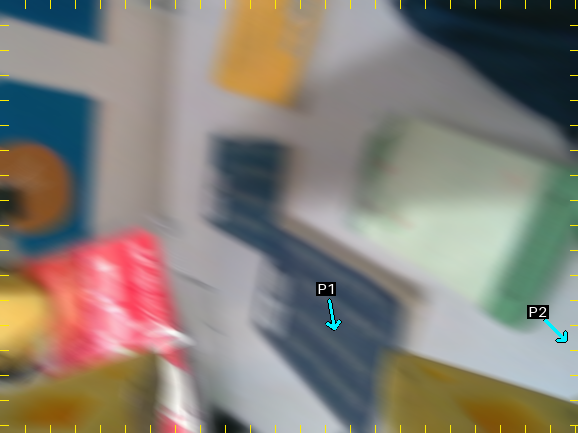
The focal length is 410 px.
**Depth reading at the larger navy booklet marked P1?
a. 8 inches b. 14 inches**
b

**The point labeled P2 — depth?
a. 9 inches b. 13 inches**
a

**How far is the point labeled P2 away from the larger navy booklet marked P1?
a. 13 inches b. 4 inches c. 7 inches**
c

